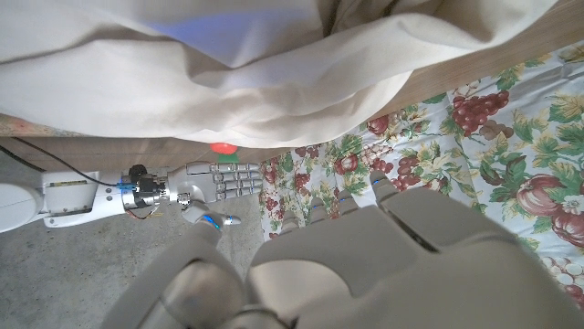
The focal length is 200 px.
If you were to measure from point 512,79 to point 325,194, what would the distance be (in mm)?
531

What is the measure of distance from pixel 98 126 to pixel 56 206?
11.47 inches

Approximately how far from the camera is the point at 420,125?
1.687ft

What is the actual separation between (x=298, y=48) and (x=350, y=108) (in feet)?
0.279

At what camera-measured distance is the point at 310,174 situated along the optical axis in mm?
807

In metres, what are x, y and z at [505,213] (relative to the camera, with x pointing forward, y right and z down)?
(0.383, 0.412, 0.073)

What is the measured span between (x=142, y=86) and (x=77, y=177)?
342 mm

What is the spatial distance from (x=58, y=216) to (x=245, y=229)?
0.708 meters

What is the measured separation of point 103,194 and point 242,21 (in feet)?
1.406

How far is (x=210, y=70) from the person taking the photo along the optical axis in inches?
4.35

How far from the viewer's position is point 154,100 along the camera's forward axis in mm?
146

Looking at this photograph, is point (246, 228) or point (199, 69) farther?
point (246, 228)

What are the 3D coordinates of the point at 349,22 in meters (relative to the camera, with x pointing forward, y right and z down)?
(0.113, 0.034, -0.076)

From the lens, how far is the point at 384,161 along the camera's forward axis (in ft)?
1.907

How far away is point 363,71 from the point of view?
10.3 centimetres

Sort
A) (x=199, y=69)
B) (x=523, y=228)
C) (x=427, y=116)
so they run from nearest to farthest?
1. (x=199, y=69)
2. (x=523, y=228)
3. (x=427, y=116)

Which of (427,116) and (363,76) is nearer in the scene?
(363,76)

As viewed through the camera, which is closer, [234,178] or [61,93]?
[61,93]

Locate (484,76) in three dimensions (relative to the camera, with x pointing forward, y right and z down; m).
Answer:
(0.408, 0.397, -0.175)

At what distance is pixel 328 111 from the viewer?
0.170 meters

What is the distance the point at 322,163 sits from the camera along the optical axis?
0.759 m

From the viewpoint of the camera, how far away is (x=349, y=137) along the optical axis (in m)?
0.650

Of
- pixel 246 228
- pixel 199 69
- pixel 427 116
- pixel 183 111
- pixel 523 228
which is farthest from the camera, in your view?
pixel 246 228
